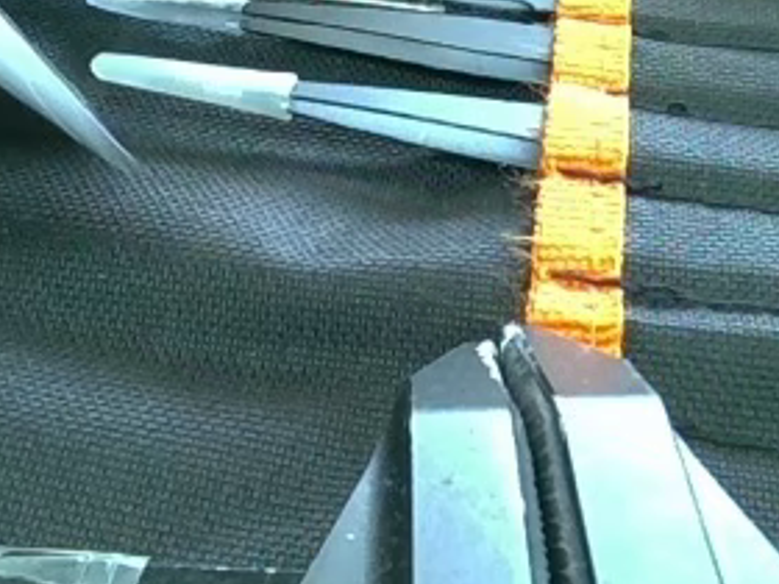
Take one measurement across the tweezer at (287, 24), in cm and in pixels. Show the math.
Physical size ≈ 6.5 cm
Edges: (86, 1), (550, 56)
Size in pixels = √((550 − 86)² + (56 − 1)²) = 467 px
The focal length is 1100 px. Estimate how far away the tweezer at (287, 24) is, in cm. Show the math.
Depth = focal length × physical size / size in pixels = 1100 × 6.5 / 467 = 15.3 cm
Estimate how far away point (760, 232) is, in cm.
12.1
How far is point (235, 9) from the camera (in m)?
0.15
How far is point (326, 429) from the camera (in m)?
0.11
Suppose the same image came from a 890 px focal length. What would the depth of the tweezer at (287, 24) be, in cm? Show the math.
Depth = focal length × physical size / size in pixels = 890 × 6.5 / 467 = 12.4 cm
